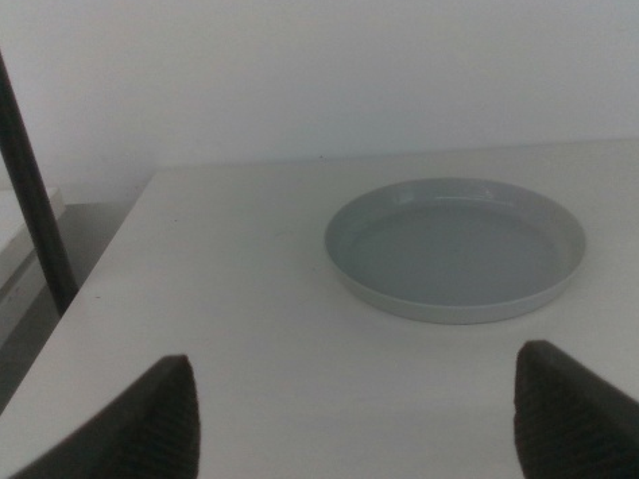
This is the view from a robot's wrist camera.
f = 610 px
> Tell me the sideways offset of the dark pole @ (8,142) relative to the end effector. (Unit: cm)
22 centimetres to the left
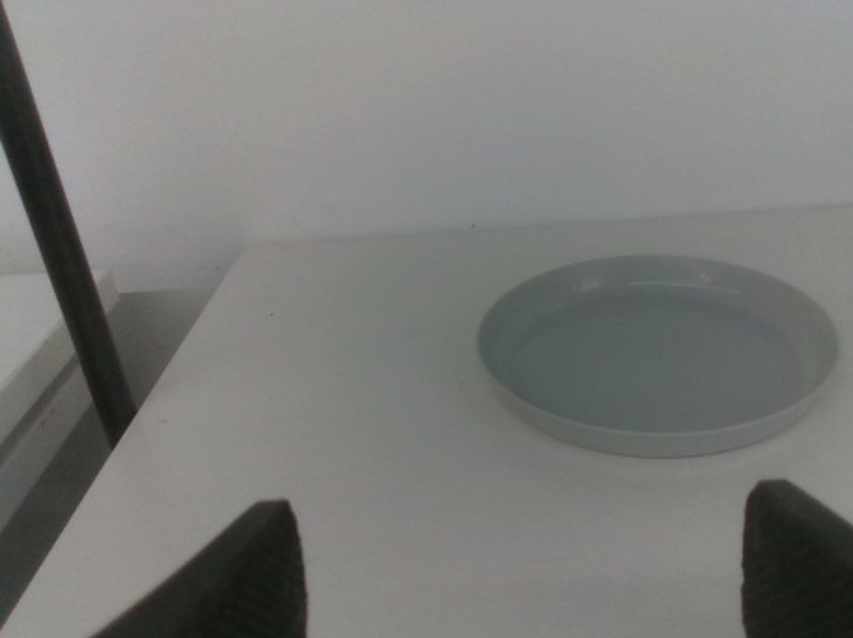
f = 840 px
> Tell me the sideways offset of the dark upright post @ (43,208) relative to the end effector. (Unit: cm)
21 centimetres to the left
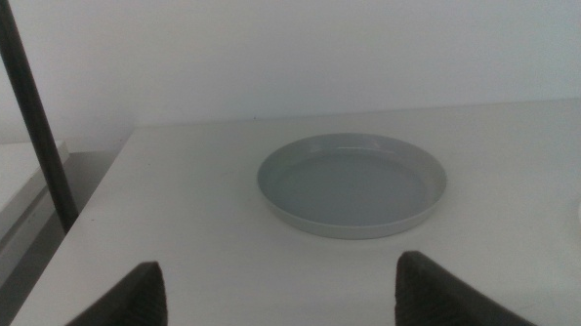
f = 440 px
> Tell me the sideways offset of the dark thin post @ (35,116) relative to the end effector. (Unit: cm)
21 centimetres to the left
